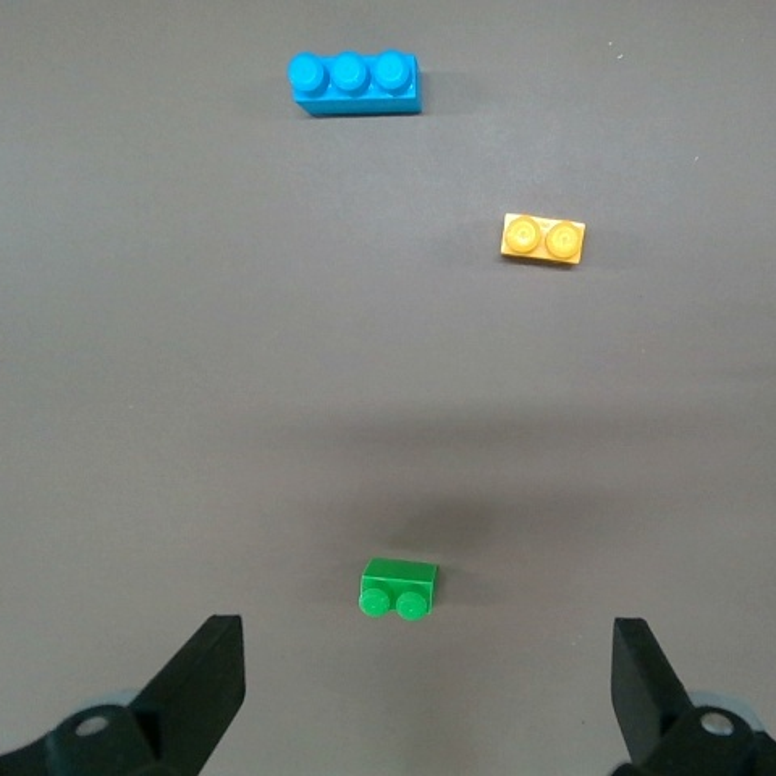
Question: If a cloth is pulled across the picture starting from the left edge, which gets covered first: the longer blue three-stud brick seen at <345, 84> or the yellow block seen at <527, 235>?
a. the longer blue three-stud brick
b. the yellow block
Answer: a. the longer blue three-stud brick

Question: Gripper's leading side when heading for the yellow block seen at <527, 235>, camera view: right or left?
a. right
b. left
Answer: a. right

